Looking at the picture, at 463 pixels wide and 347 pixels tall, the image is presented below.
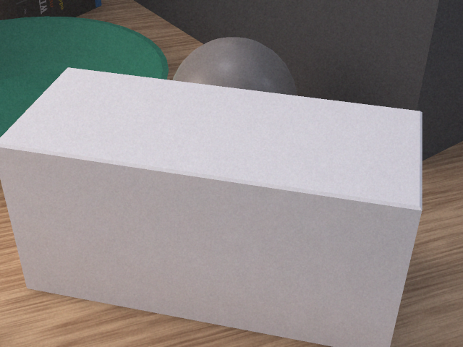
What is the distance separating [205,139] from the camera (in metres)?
0.20

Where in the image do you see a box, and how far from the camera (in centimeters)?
[218,204], 19.3 centimeters

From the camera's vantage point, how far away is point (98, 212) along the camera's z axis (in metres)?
0.21

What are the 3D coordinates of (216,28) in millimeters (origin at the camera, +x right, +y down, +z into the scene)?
(-9, -86, 388)

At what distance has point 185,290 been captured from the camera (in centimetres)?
21.8

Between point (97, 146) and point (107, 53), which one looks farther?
point (107, 53)

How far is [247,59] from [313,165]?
0.09 metres

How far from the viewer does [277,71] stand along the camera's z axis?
0.895 feet

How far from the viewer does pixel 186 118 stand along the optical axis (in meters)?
0.21

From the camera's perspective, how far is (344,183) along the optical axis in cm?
18.6

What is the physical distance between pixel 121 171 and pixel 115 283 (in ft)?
0.16

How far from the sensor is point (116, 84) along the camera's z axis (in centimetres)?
23.2

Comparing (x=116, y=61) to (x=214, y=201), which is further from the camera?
(x=116, y=61)

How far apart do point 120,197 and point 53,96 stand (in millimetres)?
49

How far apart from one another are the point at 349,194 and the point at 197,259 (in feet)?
0.18

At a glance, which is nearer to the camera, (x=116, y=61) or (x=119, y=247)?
(x=119, y=247)

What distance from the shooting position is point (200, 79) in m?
0.27

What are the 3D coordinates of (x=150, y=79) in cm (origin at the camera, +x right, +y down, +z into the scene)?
(-2.9, -3.3, 23.5)
